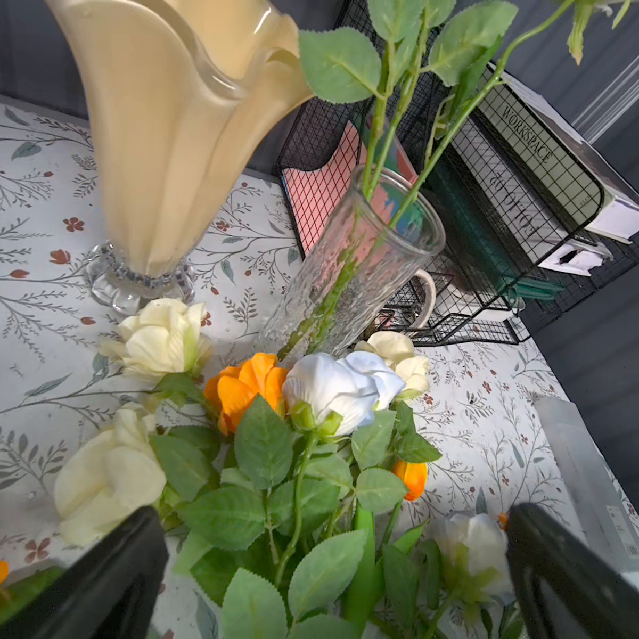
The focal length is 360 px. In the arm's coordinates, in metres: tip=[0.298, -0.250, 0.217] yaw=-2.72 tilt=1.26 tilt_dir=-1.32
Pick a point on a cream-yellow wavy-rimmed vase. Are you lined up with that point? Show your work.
Cream-yellow wavy-rimmed vase: pixel (192, 78)
Going straight down, the gripper lands at: (184, 608)
Error right in the image ~ -0.081 m (as if seen from straight overhead; perspective puts the point's pixel right of the landing spot)
Error up in the image ~ 0.155 m
Image right, in the arm's axes = (cos(yaw), sin(yaw)) = (cos(-2.72), sin(-2.72)) = (-0.912, -0.409)
Image up, in the arm's axes = (-sin(yaw), cos(yaw)) = (0.409, -0.912)
Move = error right * image right + error up * image up = -0.081 * (-0.912, -0.409) + 0.155 * (0.409, -0.912) = (0.137, -0.108) m
Goal = tip + move = (0.298, -0.250) + (0.137, -0.108) = (0.435, -0.358) m
Length of the move = sqrt(0.137**2 + (-0.108)**2) = 0.174 m
Lined up (within 0.02 m)? 0.174 >= 0.02, so no
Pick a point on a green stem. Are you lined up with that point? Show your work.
Green stem: pixel (313, 437)
Going straight down, the gripper lands at: (184, 608)
Error right in the image ~ 0.057 m
Error up in the image ~ 0.092 m
Image right, in the arm's axes = (cos(yaw), sin(yaw)) = (cos(-2.72), sin(-2.72)) = (-0.912, -0.409)
Image up, in the arm's axes = (-sin(yaw), cos(yaw)) = (0.409, -0.912)
Move = error right * image right + error up * image up = 0.057 * (-0.912, -0.409) + 0.092 * (0.409, -0.912) = (-0.014, -0.107) m
Goal = tip + move = (0.298, -0.250) + (-0.014, -0.107) = (0.284, -0.357) m
Length of the move = sqrt((-0.014)**2 + (-0.107)**2) = 0.108 m
Lined up (within 0.02 m)? 0.108 >= 0.02, so no
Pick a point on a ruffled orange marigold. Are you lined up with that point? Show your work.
Ruffled orange marigold: pixel (249, 380)
Going straight down, the gripper lands at: (184, 608)
Error right in the image ~ 0.003 m
Error up in the image ~ 0.125 m
Image right, in the arm's axes = (cos(yaw), sin(yaw)) = (cos(-2.72), sin(-2.72)) = (-0.912, -0.409)
Image up, in the arm's axes = (-sin(yaw), cos(yaw)) = (0.409, -0.912)
Move = error right * image right + error up * image up = 0.003 * (-0.912, -0.409) + 0.125 * (0.409, -0.912) = (0.048, -0.115) m
Goal = tip + move = (0.298, -0.250) + (0.048, -0.115) = (0.346, -0.365) m
Length of the move = sqrt(0.048**2 + (-0.115)**2) = 0.125 m
Lined up (within 0.02 m)? 0.125 >= 0.02, so no
